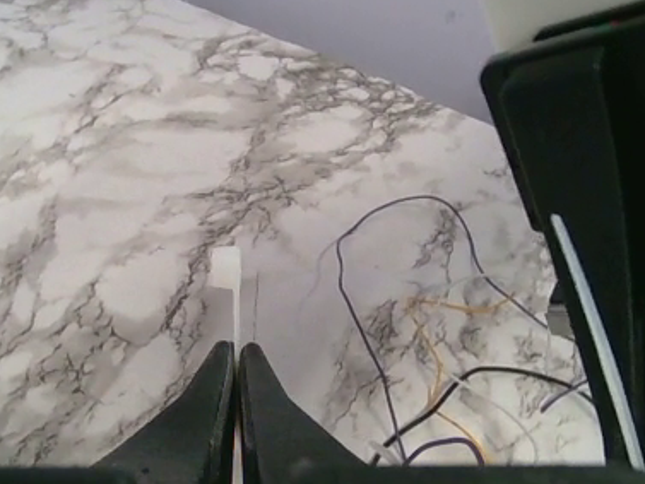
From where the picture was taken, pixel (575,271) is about 155 millimeters away.
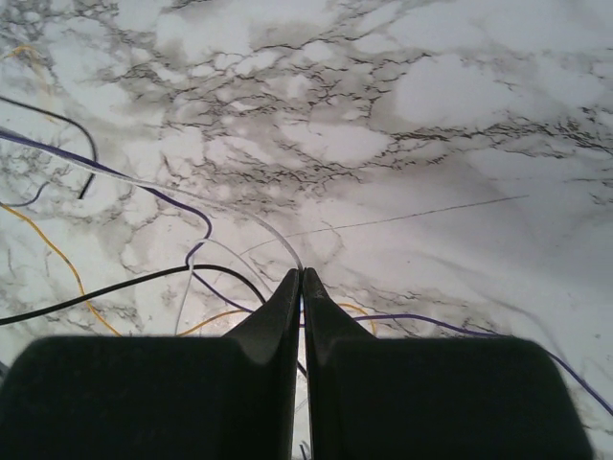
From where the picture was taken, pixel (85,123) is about 335 millimeters away.
